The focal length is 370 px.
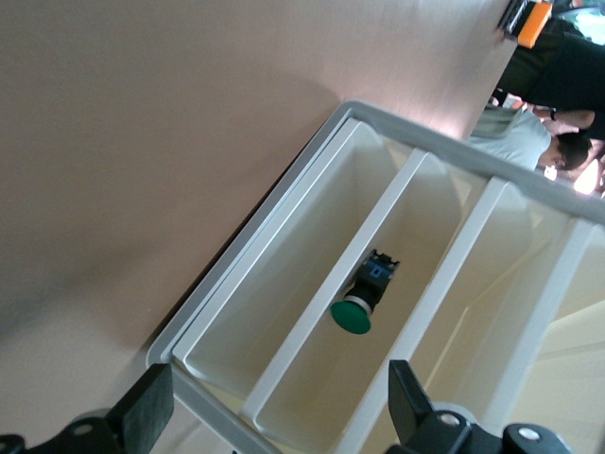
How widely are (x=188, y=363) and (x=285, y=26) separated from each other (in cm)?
23.4

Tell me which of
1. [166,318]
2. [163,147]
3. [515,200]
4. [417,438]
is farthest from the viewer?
[515,200]

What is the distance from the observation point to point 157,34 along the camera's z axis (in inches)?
6.08

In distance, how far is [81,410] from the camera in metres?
0.245

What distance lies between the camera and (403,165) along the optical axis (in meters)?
0.306

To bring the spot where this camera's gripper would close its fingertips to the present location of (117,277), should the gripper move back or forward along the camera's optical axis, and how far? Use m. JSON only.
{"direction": "forward", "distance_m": 0.045}

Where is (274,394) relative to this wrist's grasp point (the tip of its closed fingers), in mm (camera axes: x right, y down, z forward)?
(-11, 49, 84)

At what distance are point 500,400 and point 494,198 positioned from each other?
14.2 cm

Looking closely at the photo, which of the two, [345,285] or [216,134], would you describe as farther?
[345,285]

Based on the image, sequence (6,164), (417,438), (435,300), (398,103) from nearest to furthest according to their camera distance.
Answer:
(417,438)
(6,164)
(435,300)
(398,103)

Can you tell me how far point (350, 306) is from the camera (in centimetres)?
31.3

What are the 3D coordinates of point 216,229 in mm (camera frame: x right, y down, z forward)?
(-65, -1, 268)

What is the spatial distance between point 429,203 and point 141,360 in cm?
28.4

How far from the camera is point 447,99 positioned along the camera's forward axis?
699 mm

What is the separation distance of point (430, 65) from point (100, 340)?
0.495 metres

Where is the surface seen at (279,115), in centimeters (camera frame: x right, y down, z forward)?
(-1.9, -8.2, 26.0)

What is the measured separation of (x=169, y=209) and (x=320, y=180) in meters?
0.138

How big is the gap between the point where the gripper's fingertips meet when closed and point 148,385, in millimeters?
58

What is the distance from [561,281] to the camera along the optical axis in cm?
25.7

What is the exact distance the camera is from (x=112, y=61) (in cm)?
14.5

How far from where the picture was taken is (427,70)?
0.495 m

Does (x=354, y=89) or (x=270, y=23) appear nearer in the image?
(x=270, y=23)

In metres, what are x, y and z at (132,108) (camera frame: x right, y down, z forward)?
(-0.077, -0.055, 0.162)

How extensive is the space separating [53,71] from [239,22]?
9.5 cm

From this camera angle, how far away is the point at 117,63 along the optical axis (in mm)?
147

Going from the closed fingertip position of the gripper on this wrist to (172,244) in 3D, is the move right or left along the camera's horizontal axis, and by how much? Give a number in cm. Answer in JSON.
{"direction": "left", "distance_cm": 7.5}

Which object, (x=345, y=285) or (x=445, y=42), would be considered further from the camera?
(x=445, y=42)
